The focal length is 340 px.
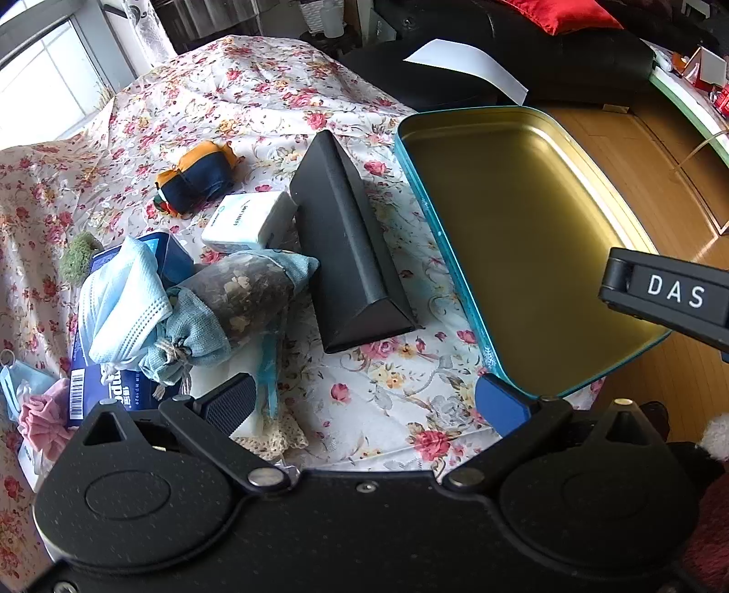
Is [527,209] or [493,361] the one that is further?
[527,209]

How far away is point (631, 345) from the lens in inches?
8.51

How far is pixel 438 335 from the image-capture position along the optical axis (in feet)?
0.747

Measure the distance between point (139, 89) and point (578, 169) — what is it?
2.261ft

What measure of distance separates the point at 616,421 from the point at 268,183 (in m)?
0.320

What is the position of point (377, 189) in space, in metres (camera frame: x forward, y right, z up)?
(0.296, 0.009, 0.096)

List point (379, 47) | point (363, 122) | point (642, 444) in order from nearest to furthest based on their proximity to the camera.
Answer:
point (642, 444)
point (363, 122)
point (379, 47)

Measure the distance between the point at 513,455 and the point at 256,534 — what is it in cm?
5.4

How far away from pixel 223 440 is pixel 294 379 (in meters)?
0.151

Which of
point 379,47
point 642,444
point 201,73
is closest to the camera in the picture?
point 642,444

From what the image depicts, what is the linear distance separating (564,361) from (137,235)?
41.8 centimetres

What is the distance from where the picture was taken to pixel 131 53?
0.746m

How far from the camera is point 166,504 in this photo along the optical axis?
1.74 inches

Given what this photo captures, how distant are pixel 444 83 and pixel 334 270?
20.04 inches

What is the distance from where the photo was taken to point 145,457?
2.20 inches

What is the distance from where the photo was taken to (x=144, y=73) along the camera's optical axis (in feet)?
2.754

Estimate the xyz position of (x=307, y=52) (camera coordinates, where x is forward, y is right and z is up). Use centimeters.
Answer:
(46.6, -10.1, 41.7)

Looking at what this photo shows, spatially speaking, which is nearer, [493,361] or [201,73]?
[493,361]

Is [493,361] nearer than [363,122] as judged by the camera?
Yes

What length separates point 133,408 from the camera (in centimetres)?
16.3

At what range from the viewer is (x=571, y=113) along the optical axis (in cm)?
86.7

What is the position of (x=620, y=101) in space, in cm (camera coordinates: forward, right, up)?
(82.5, 92.9, 71.6)

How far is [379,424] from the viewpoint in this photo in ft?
0.657
